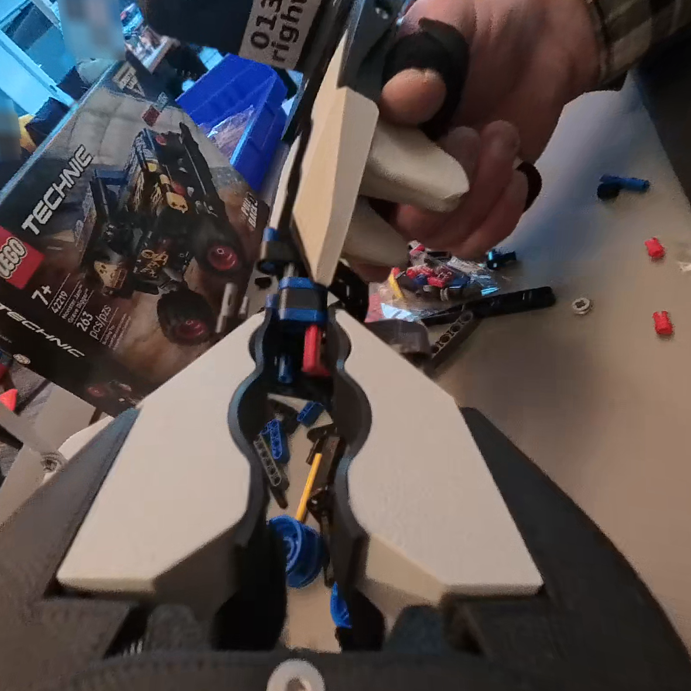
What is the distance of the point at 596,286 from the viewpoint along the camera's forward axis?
0.239 meters

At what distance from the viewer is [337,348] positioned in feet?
0.384

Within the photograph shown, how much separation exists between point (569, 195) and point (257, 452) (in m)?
0.236

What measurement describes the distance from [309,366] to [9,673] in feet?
0.308

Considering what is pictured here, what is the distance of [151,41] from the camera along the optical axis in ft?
9.347

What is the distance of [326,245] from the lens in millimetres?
141

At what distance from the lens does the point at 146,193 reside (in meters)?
0.366

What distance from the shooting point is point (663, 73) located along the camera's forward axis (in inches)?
10.81

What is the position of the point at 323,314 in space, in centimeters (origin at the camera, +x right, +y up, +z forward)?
(-0.8, 0.9, 13.6)

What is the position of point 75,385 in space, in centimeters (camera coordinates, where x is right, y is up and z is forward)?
(-20.2, -3.0, 32.9)

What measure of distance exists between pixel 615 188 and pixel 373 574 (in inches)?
10.24

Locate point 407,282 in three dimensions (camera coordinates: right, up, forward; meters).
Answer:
(0.037, 0.039, 0.306)

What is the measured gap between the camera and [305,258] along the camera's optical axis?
5.67 inches

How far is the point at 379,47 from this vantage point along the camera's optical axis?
164mm

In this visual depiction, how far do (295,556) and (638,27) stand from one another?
29.4 cm

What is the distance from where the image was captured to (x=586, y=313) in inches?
9.18
